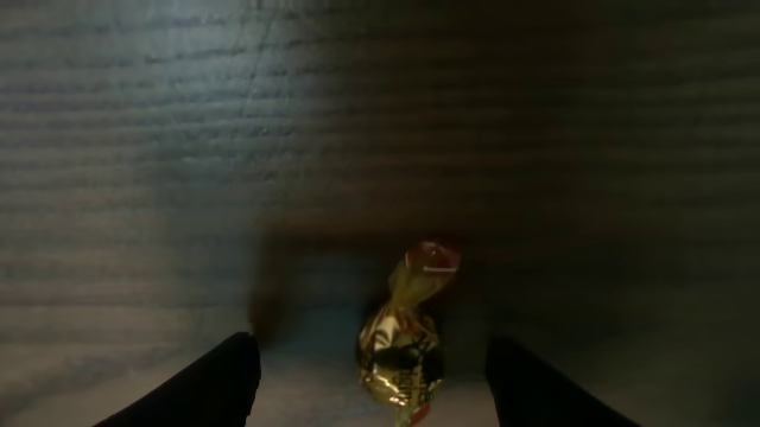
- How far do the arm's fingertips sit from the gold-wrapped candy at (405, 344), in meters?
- 0.013 meters
